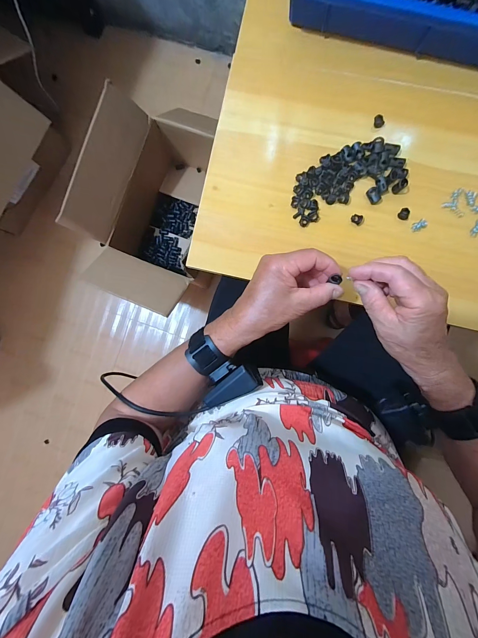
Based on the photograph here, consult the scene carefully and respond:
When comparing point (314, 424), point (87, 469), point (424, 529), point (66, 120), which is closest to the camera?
point (424, 529)

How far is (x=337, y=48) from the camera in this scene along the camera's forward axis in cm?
36.6

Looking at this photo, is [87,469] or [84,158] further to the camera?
[84,158]

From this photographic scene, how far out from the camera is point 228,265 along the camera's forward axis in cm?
37.7

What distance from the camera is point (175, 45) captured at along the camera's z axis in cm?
87.9

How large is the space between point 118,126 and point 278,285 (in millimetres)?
646

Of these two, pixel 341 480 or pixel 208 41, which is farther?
pixel 208 41

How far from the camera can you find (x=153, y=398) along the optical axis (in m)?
0.313

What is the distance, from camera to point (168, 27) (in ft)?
2.768

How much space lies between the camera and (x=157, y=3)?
2.572 feet

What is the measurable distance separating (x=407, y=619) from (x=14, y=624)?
20.8cm

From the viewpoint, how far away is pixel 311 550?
174 mm

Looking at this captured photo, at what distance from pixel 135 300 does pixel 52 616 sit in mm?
539

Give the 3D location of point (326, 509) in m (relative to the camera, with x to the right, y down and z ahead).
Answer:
(0.064, 0.139, 0.197)

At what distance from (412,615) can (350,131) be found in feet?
1.520

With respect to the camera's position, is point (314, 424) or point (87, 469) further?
point (314, 424)

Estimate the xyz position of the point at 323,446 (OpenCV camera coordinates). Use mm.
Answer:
(78, 117, 248)

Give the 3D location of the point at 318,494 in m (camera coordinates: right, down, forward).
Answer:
(0.061, 0.133, 0.206)

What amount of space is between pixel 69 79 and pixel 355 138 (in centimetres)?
107.8

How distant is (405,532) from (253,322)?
0.200 metres

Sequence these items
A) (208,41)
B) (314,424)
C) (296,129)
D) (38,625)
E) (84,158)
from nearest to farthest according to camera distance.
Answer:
(38,625), (314,424), (296,129), (84,158), (208,41)

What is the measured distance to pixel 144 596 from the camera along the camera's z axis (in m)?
0.145

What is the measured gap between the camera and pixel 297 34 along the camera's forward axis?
0.369 metres
